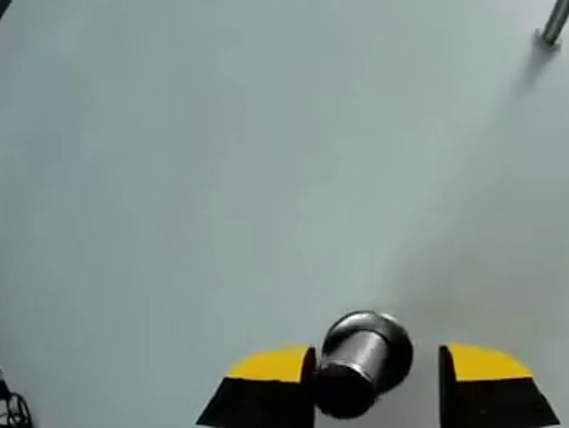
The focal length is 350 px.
- I need to know if the short metal cylinder @ (363, 362) is closer than 3 in to the camera.
- no
- How far does the camera sit from the upright threaded stud @ (566, 4)?
- 3.9 in
- distance camera the point at (436, 324)
- 5.4 in
- Camera distance of the point at (195, 164)?
- 7.6 in
